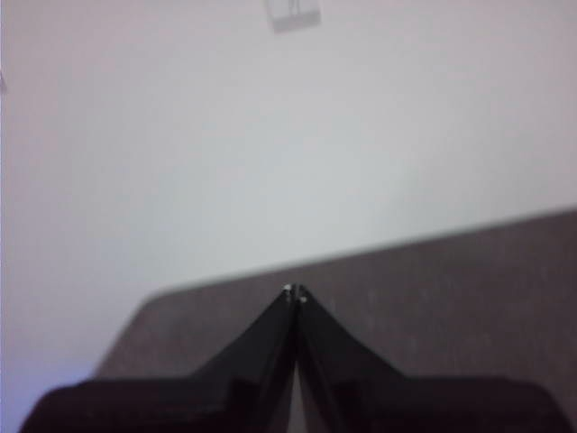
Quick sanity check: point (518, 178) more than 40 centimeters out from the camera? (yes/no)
yes

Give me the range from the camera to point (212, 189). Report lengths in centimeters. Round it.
approximately 78 centimeters

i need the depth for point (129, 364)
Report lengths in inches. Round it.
approximately 25 inches

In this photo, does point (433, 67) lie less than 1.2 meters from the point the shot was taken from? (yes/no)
yes

